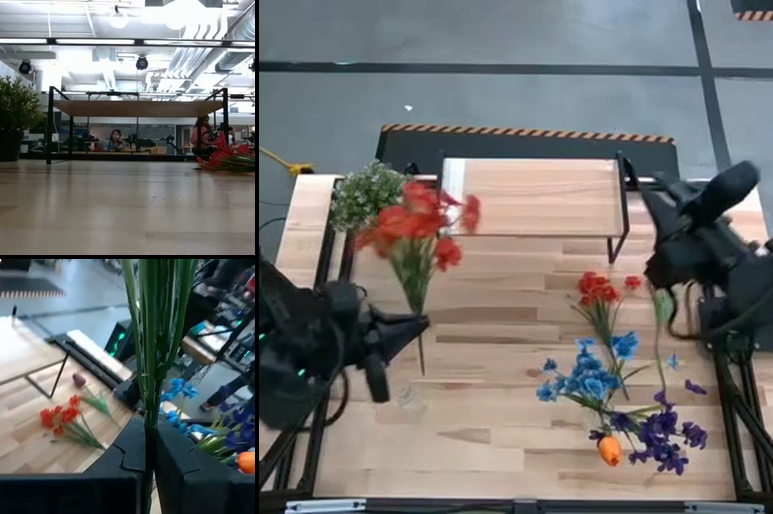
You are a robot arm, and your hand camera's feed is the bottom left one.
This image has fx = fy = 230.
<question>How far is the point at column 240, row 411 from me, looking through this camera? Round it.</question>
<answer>Around 41 centimeters.</answer>
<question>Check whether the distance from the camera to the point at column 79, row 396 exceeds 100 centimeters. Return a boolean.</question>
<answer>False</answer>
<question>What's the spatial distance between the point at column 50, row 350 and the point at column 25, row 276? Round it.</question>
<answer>Around 339 centimeters.</answer>
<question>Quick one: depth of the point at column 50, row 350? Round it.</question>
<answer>Around 58 centimeters.</answer>
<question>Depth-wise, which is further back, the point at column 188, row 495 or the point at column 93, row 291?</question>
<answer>The point at column 93, row 291.</answer>
